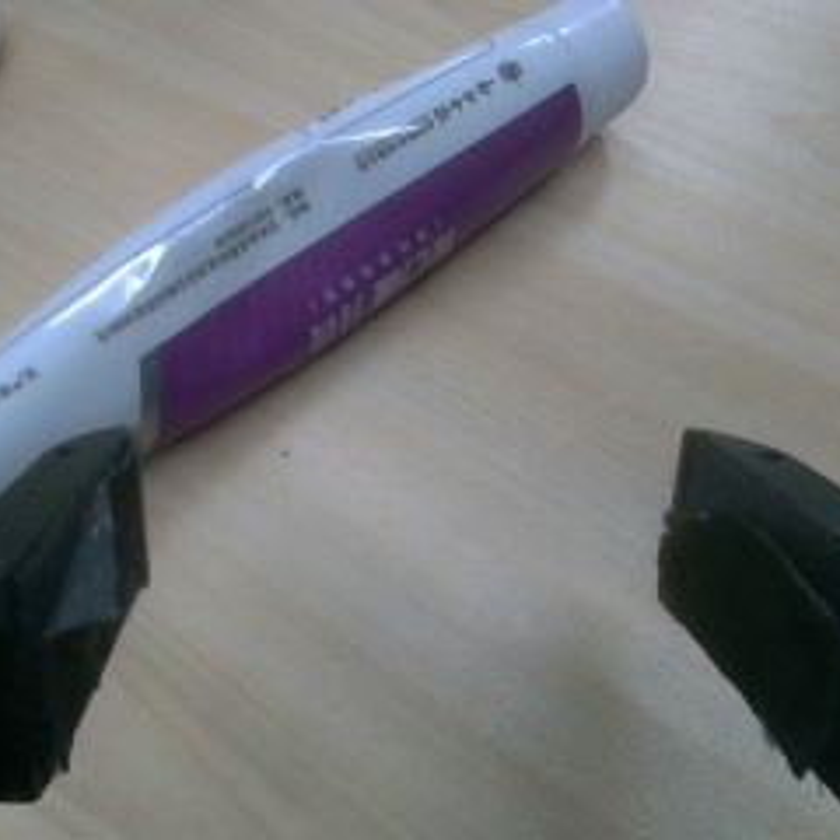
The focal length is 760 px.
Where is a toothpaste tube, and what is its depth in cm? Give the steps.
Pixel: (250, 274)
Edge pixels: (98, 259), (204, 419)
Span in pixels = √((204 − 98)² + (419 − 259)²) = 192 px
Actual span ≈ 3.3 cm
Depth = focal length × actual span / span in pixels = 760 × 3.3 / 192 = 13.1 cm
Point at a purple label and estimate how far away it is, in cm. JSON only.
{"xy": [313, 299], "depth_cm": 14.0}
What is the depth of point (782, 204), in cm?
16.6
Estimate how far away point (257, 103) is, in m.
0.191
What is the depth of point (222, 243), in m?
0.132
